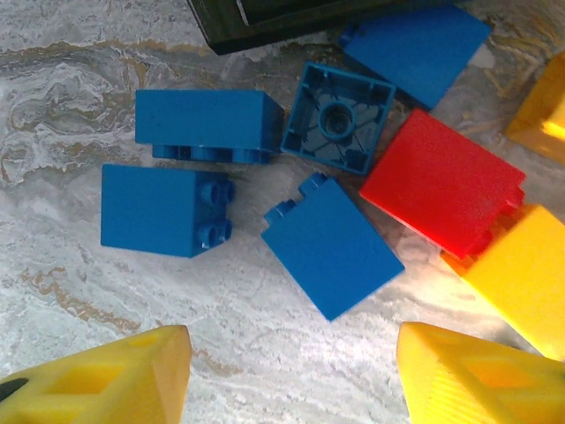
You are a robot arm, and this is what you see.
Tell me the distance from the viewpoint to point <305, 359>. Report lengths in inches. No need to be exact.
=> 6 inches.
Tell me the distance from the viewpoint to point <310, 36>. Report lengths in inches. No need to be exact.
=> 5 inches.
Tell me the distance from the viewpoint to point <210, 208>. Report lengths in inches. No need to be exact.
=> 5 inches.
